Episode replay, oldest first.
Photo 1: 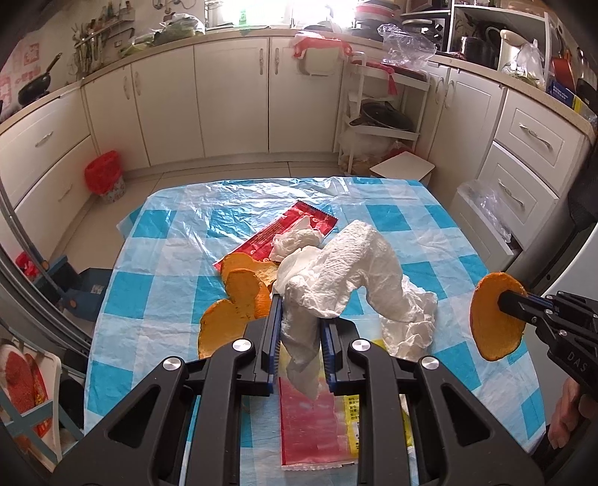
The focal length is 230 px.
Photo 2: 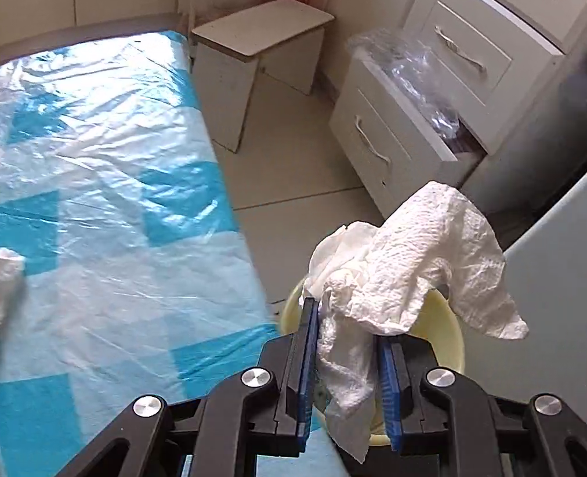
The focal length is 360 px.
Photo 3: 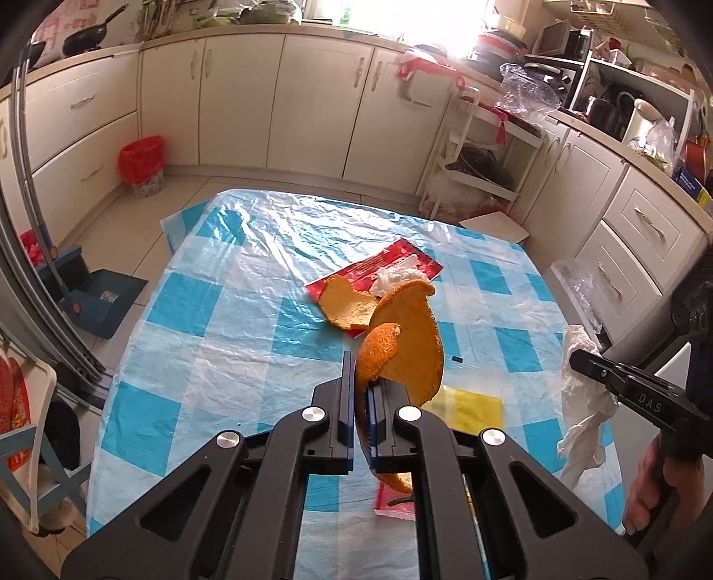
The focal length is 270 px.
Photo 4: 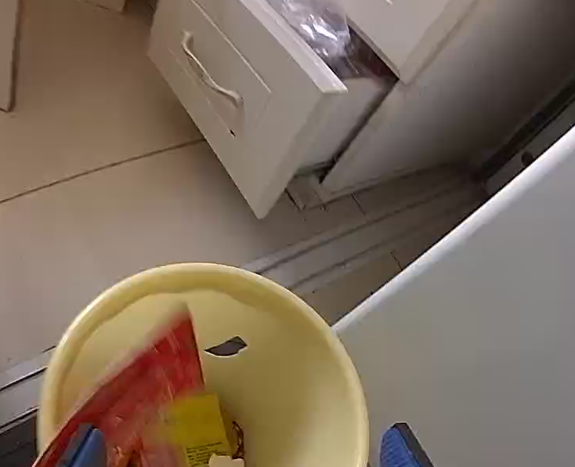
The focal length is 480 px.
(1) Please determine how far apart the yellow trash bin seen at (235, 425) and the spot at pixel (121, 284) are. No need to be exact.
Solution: Approximately 0.25 m.
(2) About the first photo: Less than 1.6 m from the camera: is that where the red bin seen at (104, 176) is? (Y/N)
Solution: Y.
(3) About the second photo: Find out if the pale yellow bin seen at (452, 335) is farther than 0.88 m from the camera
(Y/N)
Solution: N.
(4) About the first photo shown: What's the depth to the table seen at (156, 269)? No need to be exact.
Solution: Approximately 0.23 m.
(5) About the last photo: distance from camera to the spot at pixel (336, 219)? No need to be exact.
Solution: Approximately 0.77 m.
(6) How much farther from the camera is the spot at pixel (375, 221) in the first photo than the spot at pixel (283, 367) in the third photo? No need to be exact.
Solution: 0.11 m.
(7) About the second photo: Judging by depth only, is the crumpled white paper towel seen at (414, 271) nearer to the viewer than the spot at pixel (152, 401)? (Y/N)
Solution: N.
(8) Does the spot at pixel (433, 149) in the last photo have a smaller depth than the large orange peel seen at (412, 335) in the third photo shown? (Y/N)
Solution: N.
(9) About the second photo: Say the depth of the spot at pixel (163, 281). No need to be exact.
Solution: Approximately 0.17 m.
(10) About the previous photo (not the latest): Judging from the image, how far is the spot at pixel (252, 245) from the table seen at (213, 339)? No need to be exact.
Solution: Approximately 0.12 m.
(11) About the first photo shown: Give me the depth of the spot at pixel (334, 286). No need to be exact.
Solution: Approximately 0.10 m.
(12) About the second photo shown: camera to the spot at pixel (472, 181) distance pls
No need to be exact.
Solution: Approximately 0.59 m.
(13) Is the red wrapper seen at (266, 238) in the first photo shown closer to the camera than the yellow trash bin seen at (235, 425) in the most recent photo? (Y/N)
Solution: Y.
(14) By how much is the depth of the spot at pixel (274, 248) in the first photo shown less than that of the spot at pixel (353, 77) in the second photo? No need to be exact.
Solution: 0.41 m.
